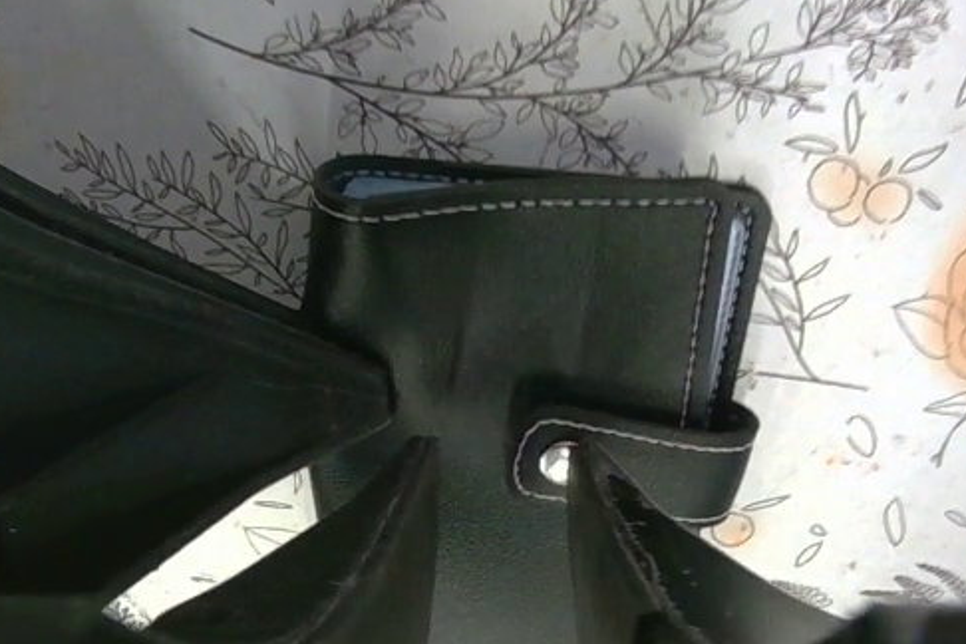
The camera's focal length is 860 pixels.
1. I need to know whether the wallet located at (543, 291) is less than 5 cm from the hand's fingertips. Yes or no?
Yes
